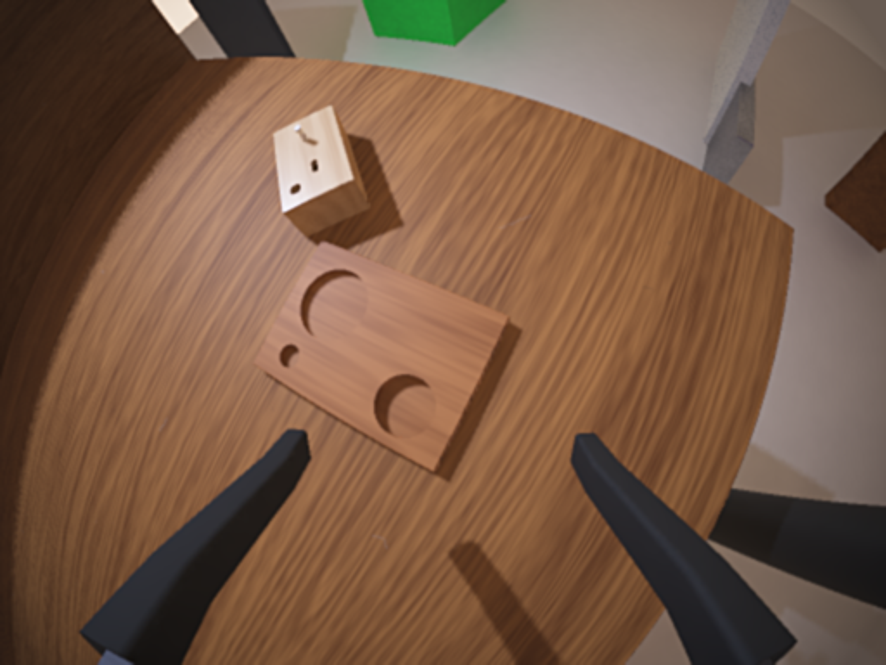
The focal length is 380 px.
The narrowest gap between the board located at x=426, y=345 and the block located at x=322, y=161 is 1.5 cm.
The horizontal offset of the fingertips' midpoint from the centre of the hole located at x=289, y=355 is 11.0 cm.
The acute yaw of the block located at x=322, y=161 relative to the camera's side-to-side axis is 70°.
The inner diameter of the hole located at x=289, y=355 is 1.4 cm.
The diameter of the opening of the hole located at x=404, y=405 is 3.3 cm.
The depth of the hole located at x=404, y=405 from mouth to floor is 0.8 cm.
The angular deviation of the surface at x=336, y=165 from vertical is 90°.
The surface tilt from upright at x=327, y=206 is 0°.
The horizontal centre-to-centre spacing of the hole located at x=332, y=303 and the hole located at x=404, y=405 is 7.4 cm.
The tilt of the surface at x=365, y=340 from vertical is 90°.
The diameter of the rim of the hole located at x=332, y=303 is 4.4 cm.
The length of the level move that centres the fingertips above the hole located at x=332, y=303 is 10.8 cm.
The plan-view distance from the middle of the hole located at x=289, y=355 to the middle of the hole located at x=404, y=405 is 7.6 cm.
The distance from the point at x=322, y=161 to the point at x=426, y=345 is 13.6 cm.
